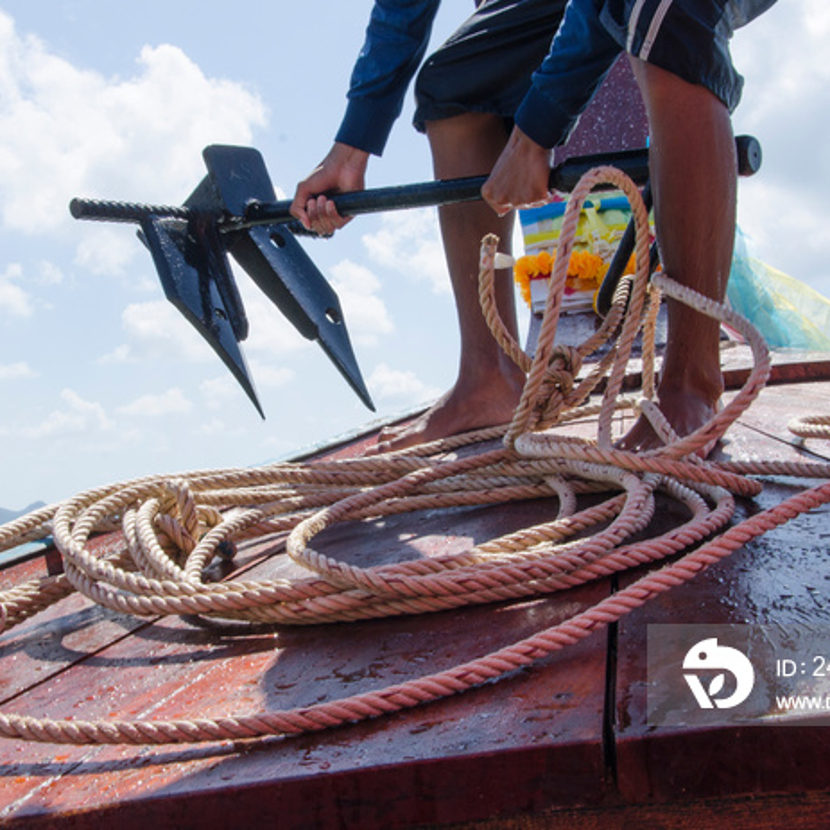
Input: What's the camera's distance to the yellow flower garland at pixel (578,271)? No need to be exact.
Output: Approximately 164 cm.
